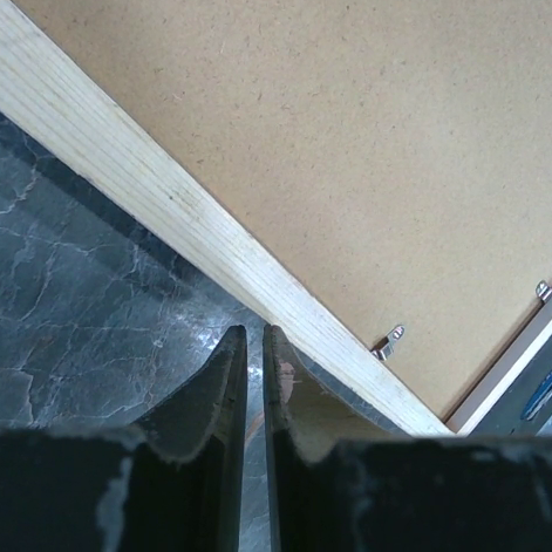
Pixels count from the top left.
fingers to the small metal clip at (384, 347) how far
About 0.078 m

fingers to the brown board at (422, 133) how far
About 0.084 m

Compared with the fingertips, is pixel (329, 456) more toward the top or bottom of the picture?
Bottom

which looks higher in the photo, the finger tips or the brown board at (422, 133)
The brown board at (422, 133)

